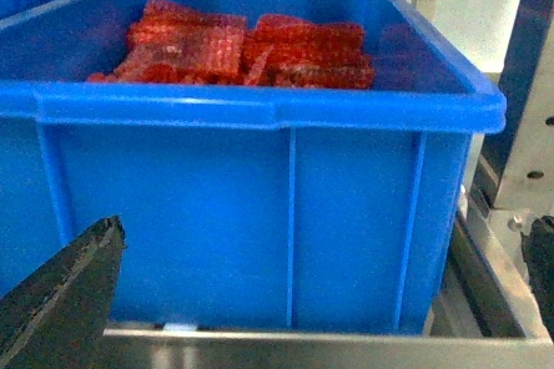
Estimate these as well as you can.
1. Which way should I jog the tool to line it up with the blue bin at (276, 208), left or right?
left
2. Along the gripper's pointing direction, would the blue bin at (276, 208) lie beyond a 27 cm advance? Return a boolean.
False
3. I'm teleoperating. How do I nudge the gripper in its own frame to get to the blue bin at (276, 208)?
Left: 1.0 cm, down: 10.9 cm and forward: 13.6 cm
